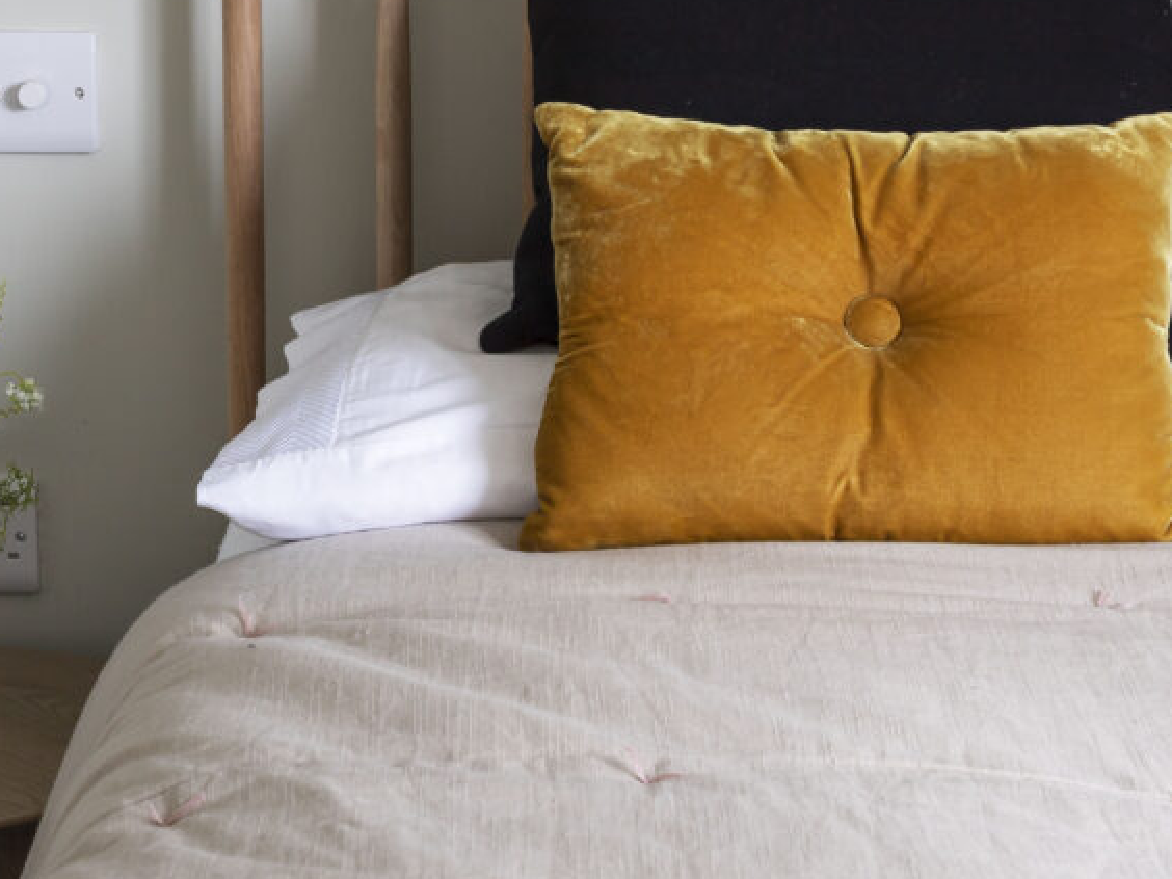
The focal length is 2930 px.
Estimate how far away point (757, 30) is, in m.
1.918
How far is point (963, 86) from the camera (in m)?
1.903
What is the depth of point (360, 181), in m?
2.190
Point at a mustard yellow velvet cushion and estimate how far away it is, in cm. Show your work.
Location: (861, 337)
Opposite edges: (564, 337), (1164, 337)
Size in pixels = 1164 - 564 = 600 px
Real size ≈ 36.1 cm
Depth = focal length · real size / size in pixels = 2930 · 36.1 / 600 = 176.3 cm
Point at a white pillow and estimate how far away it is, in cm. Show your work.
Location: (391, 414)
Opposite edges: (210, 505), (549, 352)
Size in pixels = √((549 - 210)² + (505 - 352)²) = 372 px
Real size ≈ 23.5 cm
Depth = focal length · real size / size in pixels = 2930 · 23.5 / 372 = 185.1 cm
